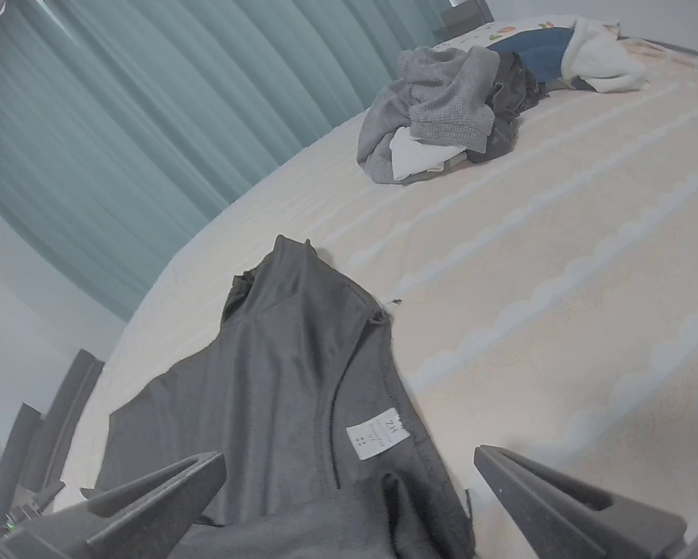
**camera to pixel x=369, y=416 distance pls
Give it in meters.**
I'd estimate 0.148 meters.

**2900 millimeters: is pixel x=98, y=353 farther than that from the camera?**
No

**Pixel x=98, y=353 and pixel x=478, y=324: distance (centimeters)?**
Roughly 275.9 centimeters in a straight line.

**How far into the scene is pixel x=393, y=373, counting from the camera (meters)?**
Around 0.160 meters.

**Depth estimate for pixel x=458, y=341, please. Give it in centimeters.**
About 15.9 centimeters.

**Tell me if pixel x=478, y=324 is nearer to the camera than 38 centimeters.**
Yes

